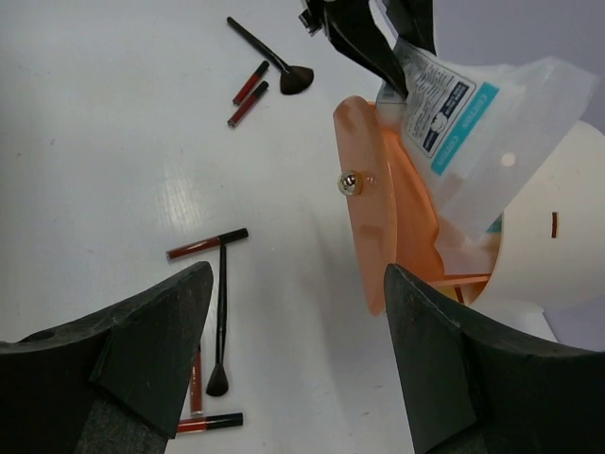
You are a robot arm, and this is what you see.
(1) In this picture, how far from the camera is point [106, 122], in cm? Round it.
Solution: 51cm
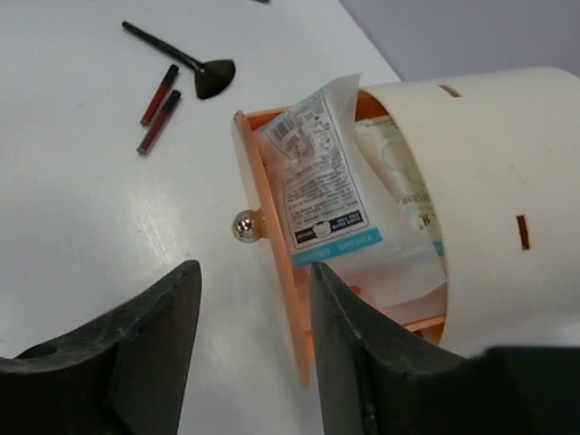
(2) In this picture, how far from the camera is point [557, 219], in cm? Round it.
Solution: 29cm
